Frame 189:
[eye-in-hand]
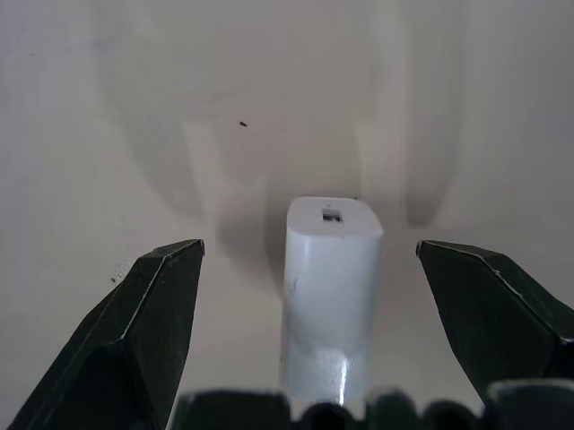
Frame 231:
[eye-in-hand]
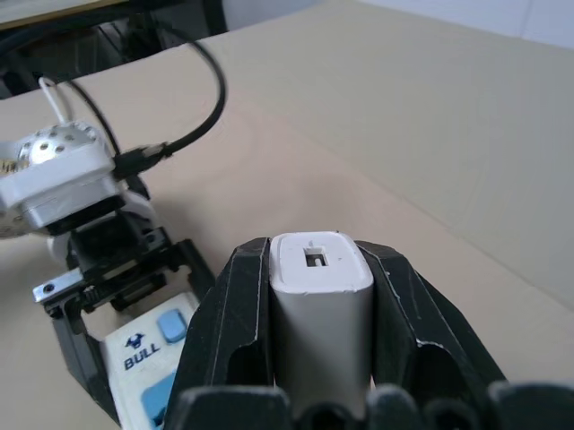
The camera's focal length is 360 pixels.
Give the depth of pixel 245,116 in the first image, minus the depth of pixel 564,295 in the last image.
-127 mm
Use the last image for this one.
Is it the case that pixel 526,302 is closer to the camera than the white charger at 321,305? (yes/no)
no
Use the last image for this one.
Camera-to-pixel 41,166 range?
157 mm
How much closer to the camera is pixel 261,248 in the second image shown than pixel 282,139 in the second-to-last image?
27 mm
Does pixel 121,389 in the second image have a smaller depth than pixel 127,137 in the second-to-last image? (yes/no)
no
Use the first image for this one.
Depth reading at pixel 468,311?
81 mm
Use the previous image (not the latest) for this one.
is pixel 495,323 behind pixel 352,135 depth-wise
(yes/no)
no
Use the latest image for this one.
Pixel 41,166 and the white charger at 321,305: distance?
151 mm
